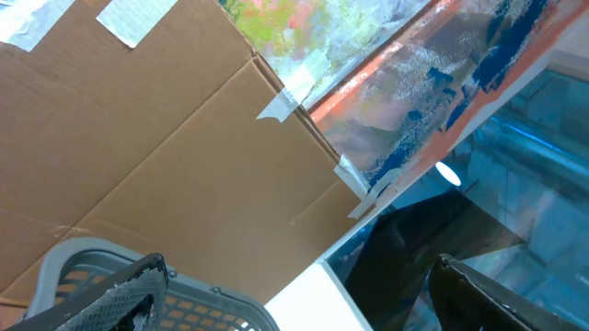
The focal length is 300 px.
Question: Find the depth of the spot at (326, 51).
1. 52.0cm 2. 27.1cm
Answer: 1

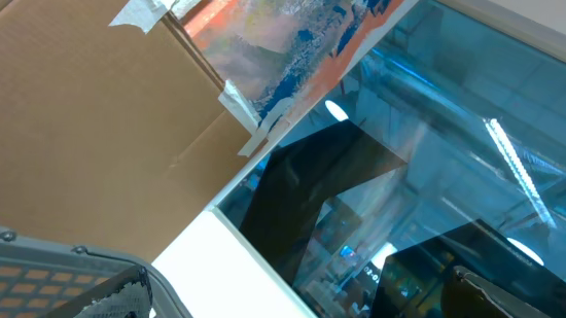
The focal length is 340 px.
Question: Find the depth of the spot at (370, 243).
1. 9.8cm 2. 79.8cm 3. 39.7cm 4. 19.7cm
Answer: 2

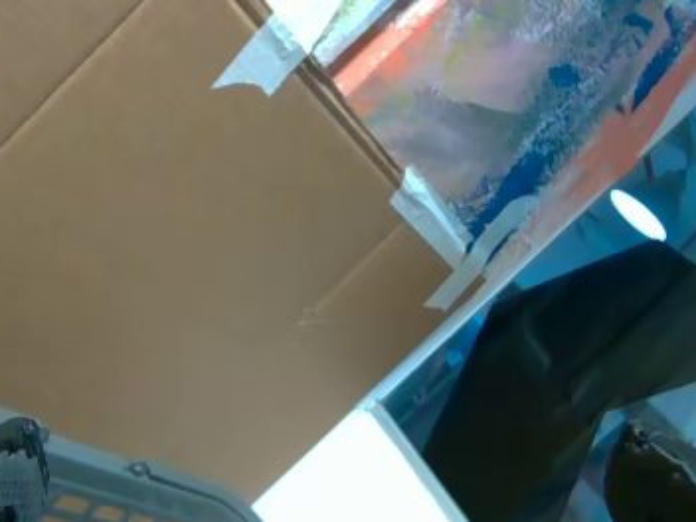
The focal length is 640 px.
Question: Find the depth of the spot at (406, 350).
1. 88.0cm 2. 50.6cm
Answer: 1

